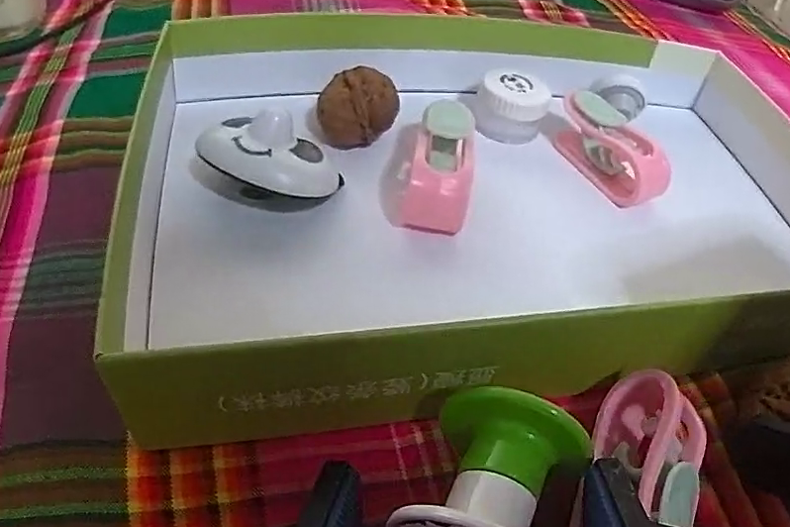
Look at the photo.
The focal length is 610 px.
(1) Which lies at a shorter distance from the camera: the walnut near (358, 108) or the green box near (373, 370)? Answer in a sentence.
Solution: Depth-wise, of the walnut near (358, 108) and the green box near (373, 370), the nearer is the green box.
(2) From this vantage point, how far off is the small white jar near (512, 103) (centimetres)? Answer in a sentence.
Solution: The small white jar near (512, 103) appears at a camera distance of 20.7 cm.
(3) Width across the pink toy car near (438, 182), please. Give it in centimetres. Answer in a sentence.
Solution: The span of the pink toy car near (438, 182) from edge to edge is 1.8 cm.
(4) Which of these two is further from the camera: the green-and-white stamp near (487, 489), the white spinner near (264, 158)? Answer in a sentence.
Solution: Checking the green-and-white stamp near (487, 489) against the white spinner near (264, 158), the farther from the camera turns out to be the white spinner.
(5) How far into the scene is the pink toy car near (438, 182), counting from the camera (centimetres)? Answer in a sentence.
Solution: From the lens, the pink toy car near (438, 182) is about 16.8 cm away.
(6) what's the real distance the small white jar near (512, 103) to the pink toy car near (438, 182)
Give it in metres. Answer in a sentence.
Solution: The distance separating the small white jar near (512, 103) and the pink toy car near (438, 182) is roughly 0.060 m.
